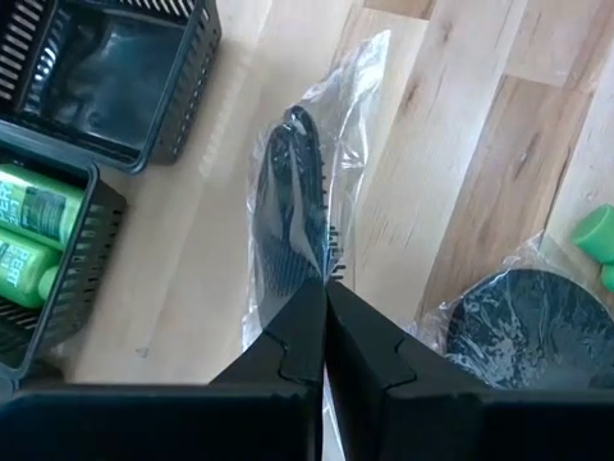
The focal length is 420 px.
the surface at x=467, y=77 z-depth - 22.2 centimeters
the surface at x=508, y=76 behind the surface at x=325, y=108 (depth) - 8.1 centimeters
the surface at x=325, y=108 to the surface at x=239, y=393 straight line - 11.8 centimeters
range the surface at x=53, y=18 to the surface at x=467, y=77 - 26.5 centimeters
